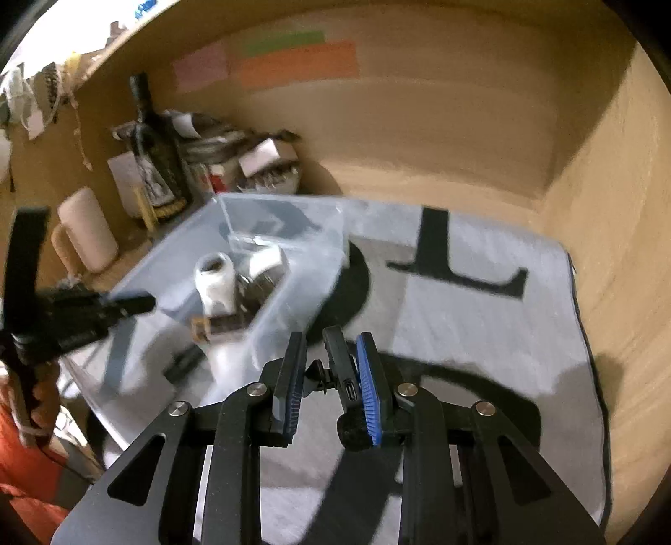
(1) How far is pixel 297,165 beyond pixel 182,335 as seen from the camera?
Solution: ~205 millimetres
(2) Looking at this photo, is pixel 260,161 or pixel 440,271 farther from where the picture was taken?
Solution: pixel 260,161
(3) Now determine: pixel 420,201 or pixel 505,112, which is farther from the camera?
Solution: pixel 420,201
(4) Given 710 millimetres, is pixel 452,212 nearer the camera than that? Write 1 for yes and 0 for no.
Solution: 1
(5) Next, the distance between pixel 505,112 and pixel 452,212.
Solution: ~188 millimetres
